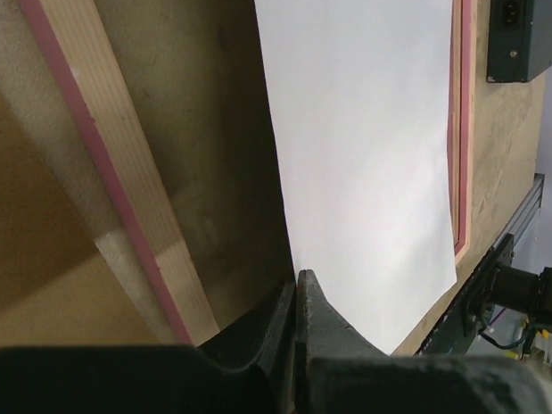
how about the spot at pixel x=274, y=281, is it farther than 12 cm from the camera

Yes.

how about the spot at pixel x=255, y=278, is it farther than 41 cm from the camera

No.

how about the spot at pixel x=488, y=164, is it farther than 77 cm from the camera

No.

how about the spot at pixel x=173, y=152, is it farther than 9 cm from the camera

Yes.

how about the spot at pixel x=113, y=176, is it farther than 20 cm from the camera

No.

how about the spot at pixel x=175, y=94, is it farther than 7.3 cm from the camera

Yes.

